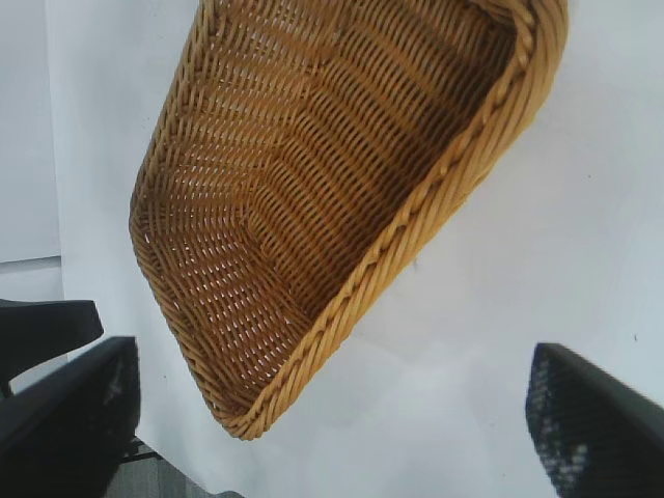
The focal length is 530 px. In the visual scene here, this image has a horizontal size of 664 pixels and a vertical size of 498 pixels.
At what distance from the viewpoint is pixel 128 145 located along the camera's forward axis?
0.531 m

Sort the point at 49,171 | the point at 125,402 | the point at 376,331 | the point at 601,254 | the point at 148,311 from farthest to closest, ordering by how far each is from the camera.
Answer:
the point at 49,171 > the point at 148,311 > the point at 376,331 > the point at 601,254 > the point at 125,402

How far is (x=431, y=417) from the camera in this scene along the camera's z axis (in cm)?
30.3

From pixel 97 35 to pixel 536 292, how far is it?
1.713ft

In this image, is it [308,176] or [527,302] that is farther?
[308,176]

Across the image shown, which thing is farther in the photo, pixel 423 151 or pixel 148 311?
pixel 148 311

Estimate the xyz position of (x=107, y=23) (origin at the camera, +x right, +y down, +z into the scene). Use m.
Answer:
(-0.233, -0.219, 0.549)

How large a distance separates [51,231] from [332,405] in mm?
550

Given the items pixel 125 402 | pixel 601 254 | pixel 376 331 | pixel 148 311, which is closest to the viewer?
pixel 125 402

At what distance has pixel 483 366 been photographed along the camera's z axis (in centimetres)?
28.0

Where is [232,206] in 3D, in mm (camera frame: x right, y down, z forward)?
(-76, -23, 395)

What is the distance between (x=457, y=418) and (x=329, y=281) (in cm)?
11.4

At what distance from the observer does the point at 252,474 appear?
42.5 cm

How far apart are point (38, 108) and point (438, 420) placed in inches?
24.80

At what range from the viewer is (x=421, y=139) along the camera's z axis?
0.970 ft

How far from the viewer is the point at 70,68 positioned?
24.17 inches

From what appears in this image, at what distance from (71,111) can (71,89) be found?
2.4 cm

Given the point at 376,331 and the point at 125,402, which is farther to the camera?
the point at 376,331

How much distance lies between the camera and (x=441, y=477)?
0.990ft

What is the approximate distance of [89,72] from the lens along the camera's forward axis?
0.580 m

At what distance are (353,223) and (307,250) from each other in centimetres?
4.6

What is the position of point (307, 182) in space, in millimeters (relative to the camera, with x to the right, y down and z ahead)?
(-19, -37, 358)

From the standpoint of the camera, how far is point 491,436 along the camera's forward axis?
27.9 centimetres
